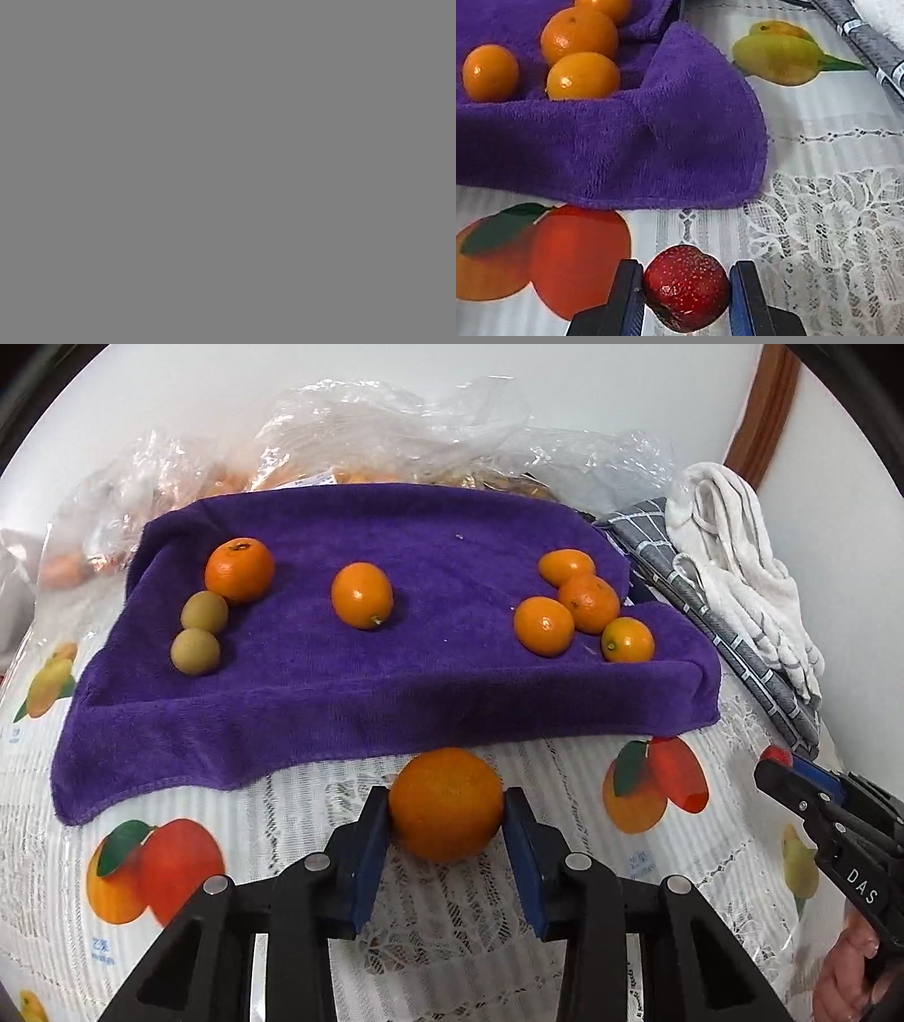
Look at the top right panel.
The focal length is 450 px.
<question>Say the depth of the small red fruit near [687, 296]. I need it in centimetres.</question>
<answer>The camera is 11.1 cm from the small red fruit near [687, 296].</answer>
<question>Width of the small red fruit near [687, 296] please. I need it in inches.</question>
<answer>I'd say 0.9 in.</answer>
